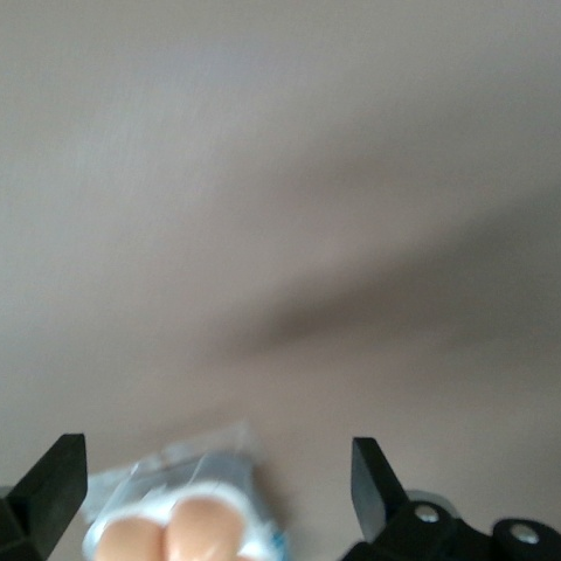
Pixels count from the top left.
Operator question: how far should I jog the arm left/right and up/down to center on the orange-brown egg at (x=205, y=531)? Round it.
left 1 cm and down 8 cm
I need the approach-axis distance from the fingertips to the orange-brown egg at (x=205, y=531). Round it.
7 cm
